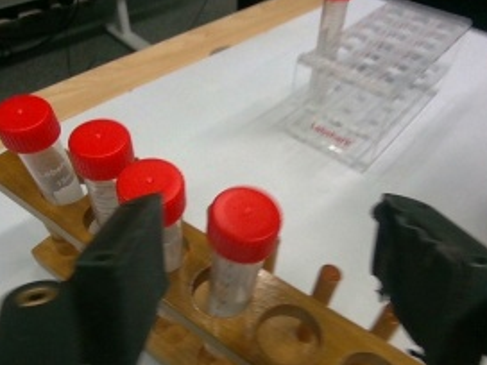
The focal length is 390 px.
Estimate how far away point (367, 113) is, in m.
0.287
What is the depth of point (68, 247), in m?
0.234
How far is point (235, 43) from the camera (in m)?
0.499
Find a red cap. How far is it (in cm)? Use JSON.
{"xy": [244, 212], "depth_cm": 10.0}
